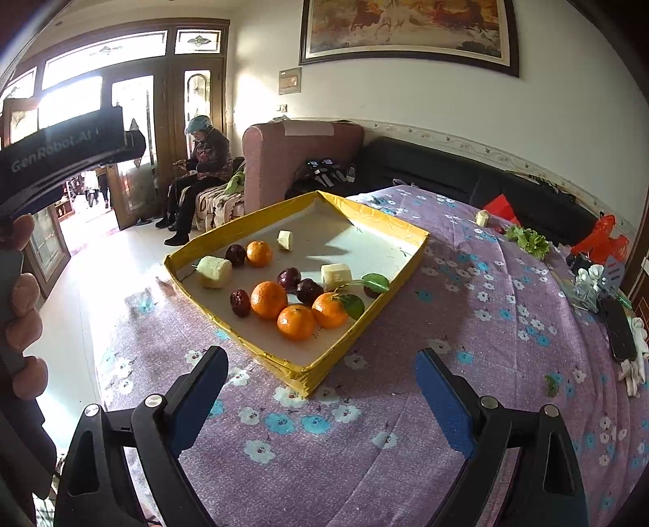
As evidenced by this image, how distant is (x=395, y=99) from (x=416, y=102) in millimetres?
171

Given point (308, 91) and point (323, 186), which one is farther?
point (308, 91)

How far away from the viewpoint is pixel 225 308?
0.255m

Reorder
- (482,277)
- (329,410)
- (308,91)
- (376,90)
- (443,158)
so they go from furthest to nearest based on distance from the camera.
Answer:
(308,91) > (376,90) > (443,158) > (482,277) > (329,410)

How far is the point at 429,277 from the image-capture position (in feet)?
1.109

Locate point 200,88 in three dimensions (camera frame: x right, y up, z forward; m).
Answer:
(-1.495, 2.375, 2.132)

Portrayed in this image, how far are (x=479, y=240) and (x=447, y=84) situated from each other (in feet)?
5.025

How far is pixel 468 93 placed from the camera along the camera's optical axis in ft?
3.599

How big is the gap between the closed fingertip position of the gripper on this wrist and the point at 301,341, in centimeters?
10.7

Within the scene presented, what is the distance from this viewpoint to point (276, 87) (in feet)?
6.661

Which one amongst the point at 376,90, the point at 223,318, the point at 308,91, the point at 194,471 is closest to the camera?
the point at 194,471

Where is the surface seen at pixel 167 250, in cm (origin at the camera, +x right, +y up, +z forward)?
(-130.0, 24.8, 181.7)

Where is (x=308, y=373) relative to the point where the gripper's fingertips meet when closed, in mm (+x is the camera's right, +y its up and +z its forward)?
(-10, -28, 36)

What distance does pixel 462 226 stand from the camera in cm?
51.4

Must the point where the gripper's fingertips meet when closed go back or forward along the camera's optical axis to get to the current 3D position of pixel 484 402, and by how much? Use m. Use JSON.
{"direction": "back", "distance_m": 0.064}

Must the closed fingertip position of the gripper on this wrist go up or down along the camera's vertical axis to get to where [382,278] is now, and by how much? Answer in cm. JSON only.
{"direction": "up", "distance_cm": 3.8}

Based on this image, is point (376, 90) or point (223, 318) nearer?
point (223, 318)

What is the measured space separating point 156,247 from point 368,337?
223.4cm

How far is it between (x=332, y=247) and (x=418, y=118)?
169.1cm

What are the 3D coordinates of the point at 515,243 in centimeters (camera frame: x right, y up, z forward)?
(47.9, 9.0, 47.1)

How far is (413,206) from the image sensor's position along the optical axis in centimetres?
57.9

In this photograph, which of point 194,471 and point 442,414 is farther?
point 194,471

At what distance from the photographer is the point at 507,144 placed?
1.107m

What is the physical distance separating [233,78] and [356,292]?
3502mm

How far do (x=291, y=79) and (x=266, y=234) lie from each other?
244.5 centimetres

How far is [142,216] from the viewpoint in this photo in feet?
7.847

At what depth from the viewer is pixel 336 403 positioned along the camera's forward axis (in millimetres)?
185
